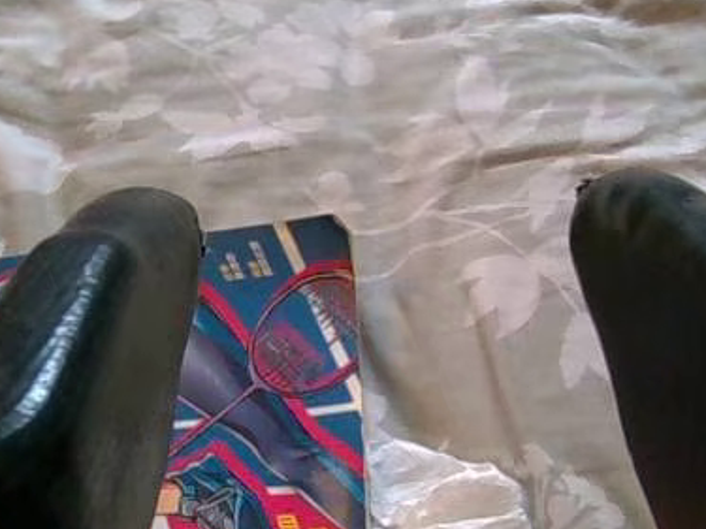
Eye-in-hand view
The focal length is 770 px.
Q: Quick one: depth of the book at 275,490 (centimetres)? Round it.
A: The book at 275,490 sits about 23 cm away.
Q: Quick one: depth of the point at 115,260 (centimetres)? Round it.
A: The point at 115,260 sits about 7 cm away.
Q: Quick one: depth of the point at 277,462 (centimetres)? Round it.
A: The point at 277,462 sits about 23 cm away.
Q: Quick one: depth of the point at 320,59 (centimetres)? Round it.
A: The point at 320,59 sits about 35 cm away.
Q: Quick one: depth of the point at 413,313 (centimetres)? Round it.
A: The point at 413,313 sits about 27 cm away.
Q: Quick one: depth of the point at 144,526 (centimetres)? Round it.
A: The point at 144,526 sits about 8 cm away.
